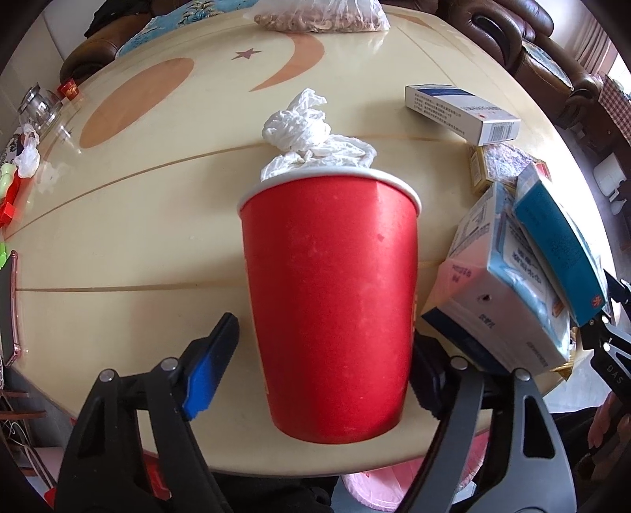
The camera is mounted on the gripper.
> What depth does the camera see the red cup at? Answer in a sentence.
The depth of the red cup is 69 mm.
> Could you tell me whether the red cup would fit into a gap 40 mm wide? Reply YES or NO.
NO
> Not the pixel distance, the real one: how far is the white box located at (462, 113) from the crumpled tissue located at (312, 134)? Answer in a sentence.
A straight line from the white box to the crumpled tissue would be 107 mm long.
